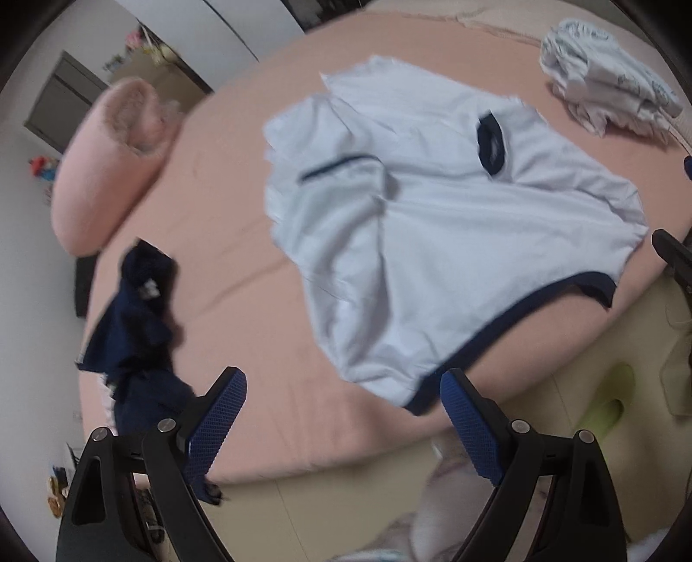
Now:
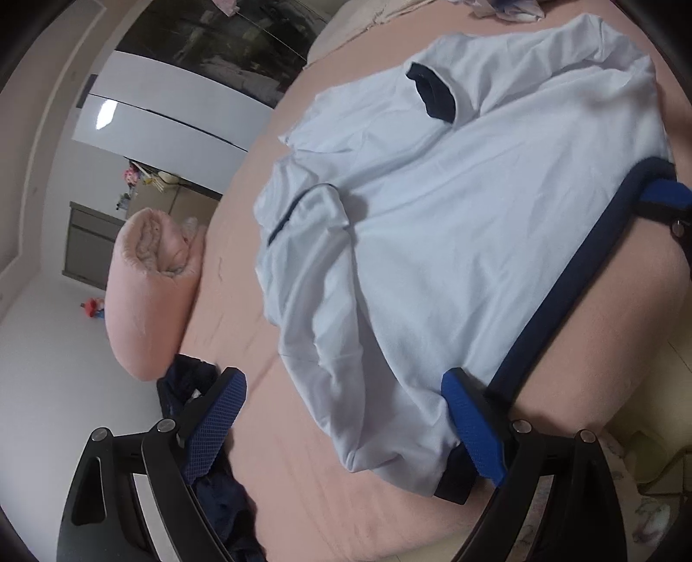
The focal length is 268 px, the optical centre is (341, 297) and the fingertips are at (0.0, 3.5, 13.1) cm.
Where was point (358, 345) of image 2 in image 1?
[375, 293]
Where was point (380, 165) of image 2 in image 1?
[421, 167]
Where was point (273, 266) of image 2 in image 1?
[305, 200]
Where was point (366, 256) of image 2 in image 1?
[393, 230]
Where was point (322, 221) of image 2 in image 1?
[366, 187]
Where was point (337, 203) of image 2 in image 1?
[382, 179]
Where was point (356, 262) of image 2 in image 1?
[382, 230]
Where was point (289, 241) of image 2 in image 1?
[333, 189]
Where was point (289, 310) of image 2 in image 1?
[317, 245]
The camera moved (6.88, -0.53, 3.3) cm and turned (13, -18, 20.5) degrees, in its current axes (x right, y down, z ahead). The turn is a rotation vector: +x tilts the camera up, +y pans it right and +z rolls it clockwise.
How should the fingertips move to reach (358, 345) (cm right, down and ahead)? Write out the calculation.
Same point in image 1: (375, 293)
Lens distortion: small
With the camera's turn undone = (375, 293) rotated by (-13, 18, -20.5) degrees = (475, 327)
Shift in x = 475 − 358 = 117 px
Pixels from centre = 475 − 341 = 134 px
Depth = (focal length × move right − pixels from centre × move ahead) ÷ shift = (268 × 6.88 − 134 × 3.3) ÷ 117 = (1843.84 − 442.2) ÷ 117 = 1401.64 ÷ 117 = 12.0 cm
Right of the camera = (x − centre x) × depth ÷ focal length = (358 − 341) × 12.0 ÷ 268 = 0.8 cm
Down from the camera = (y − centre y) × depth ÷ focal length = (345 − 297) × 12.0 ÷ 268 = 2.1 cm
Offset = (right, down, depth) − fingertips = (0.8, 2.1, 12.0) − (0.0, 3.5, 13.1) = (0.8, -1.4, -1.1) cm
Between the fingers? maybe
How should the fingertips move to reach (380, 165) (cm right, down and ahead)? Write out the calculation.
Same point in image 1: (421, 167)
Lens distortion: large, but it has little effect on this depth
With the camera's turn undone = (421, 167) rotated by (-13, 18, -20.5) degrees = (466, 190)
Shift in x = 466 − 380 = 86 px
Pixels from centre = 466 − 341 = 125 px
Depth = (focal length × move right − pixels from centre × move ahead) ÷ shift = (268 × 6.88 − 125 × 3.3) ÷ 86 = (1843.84 − 412.5) ÷ 86 = 1431.34 ÷ 86 = 16.6 cm
Right of the camera ≈ 2.7 cm
Down from the camera ≈ -9.1 cm
Offset = (right, down, depth) − fingertips = (2.7, -9.1, 16.6) − (0.0, 3.5, 13.1) = (2.7, -12.6, 3.5) cm
Between the fingers? no
